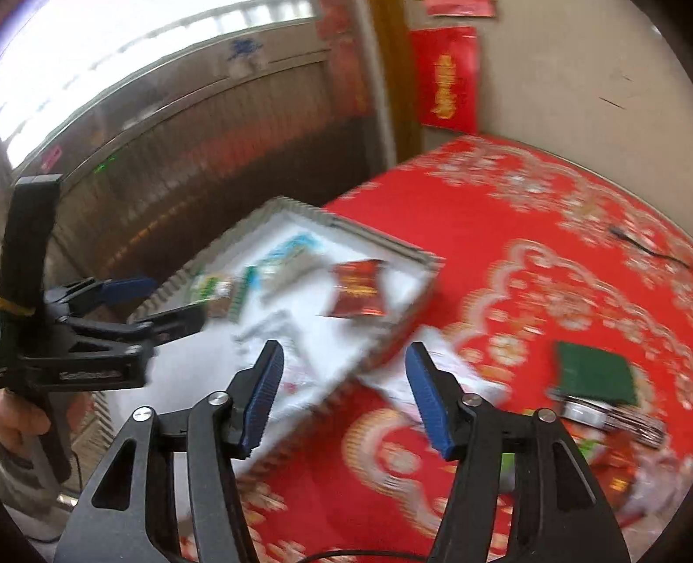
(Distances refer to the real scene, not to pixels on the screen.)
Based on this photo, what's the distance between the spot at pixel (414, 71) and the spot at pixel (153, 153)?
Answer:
Around 23.0 inches, point to point.
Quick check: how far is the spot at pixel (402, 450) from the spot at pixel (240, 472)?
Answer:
Roughly 4.0 inches.
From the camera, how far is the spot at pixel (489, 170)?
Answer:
Depth: 13.9 inches.
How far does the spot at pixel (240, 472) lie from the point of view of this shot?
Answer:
Approximately 4.7 inches.
